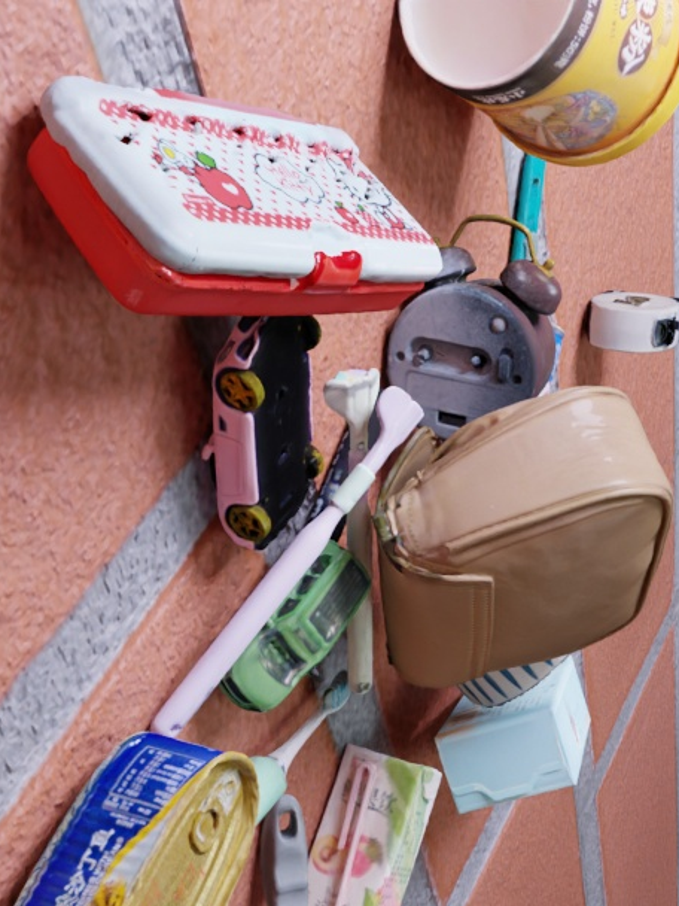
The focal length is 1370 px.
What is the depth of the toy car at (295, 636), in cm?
64.0
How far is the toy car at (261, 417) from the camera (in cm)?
57.9
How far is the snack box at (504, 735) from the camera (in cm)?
87.9
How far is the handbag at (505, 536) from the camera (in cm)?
69.5
